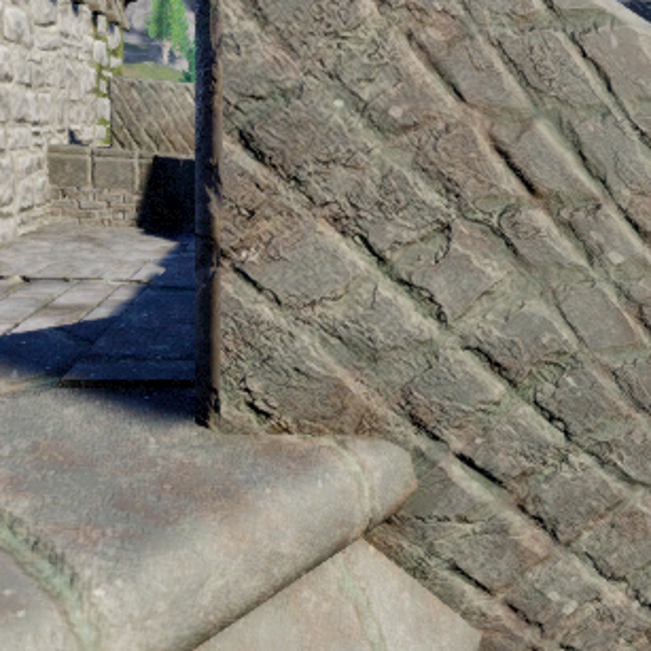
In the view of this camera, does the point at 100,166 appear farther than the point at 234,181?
Yes

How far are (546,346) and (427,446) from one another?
27 centimetres

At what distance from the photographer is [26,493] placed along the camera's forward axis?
99cm

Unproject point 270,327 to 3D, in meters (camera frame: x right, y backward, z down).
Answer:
(-0.08, -1.12, 0.00)

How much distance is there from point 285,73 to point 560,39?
1.42 ft

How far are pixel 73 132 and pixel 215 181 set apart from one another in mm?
10702

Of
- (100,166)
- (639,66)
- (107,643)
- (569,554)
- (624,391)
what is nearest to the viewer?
(107,643)

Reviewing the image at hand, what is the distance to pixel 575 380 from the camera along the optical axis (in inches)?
45.7

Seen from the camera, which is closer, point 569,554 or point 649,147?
point 649,147

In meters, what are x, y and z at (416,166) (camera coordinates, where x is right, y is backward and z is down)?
(0.15, -1.05, -0.25)

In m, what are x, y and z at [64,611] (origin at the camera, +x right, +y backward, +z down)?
(-0.27, -0.79, 0.30)

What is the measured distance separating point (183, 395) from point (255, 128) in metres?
0.54

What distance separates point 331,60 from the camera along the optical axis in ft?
3.31

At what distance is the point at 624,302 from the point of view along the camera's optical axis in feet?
3.69

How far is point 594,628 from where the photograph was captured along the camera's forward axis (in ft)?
4.29

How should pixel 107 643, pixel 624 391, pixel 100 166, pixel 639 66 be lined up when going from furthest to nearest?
pixel 100 166
pixel 624 391
pixel 639 66
pixel 107 643

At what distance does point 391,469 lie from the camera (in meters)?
1.15

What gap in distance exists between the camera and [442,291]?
1.11 m

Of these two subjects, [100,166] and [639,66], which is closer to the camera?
[639,66]

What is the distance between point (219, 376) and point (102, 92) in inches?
486

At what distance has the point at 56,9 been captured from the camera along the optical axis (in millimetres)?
9852

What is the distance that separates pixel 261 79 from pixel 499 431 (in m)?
0.70

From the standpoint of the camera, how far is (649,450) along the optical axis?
1205 millimetres
